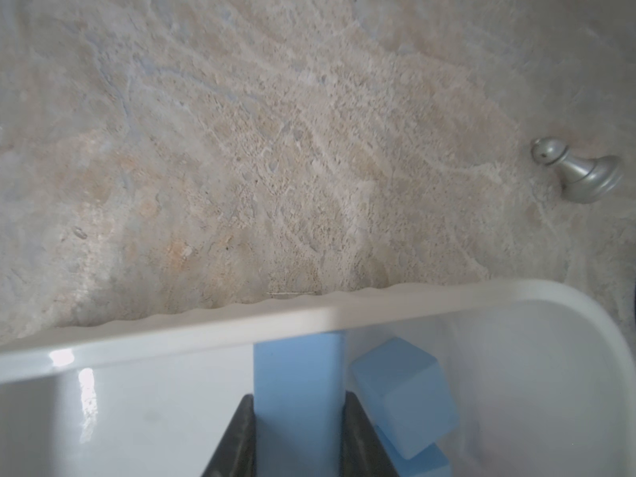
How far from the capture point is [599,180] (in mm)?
170

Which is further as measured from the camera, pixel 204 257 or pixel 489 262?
pixel 489 262

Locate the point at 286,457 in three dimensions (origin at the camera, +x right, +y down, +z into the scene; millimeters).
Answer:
(-9, 58, 72)

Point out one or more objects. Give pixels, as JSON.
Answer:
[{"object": "white tray", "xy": [215, 326]}, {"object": "blue cube", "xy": [402, 392]}, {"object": "long light-blue building block", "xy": [298, 372]}]

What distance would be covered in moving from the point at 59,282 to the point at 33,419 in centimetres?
5.6

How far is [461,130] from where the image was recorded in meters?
0.166

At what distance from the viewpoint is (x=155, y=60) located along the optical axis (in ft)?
0.386

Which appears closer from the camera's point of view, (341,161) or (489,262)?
(341,161)

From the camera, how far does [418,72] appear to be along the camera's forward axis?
6.22 inches

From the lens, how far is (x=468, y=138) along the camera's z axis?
0.167 m

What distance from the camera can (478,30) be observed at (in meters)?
0.169

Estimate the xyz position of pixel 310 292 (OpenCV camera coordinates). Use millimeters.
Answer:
(-5, 26, 138)

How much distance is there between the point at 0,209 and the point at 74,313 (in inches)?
1.93

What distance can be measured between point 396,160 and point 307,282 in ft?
0.259

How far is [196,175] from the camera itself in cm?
12.3

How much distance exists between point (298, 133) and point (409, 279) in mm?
96

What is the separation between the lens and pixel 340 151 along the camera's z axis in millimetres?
144
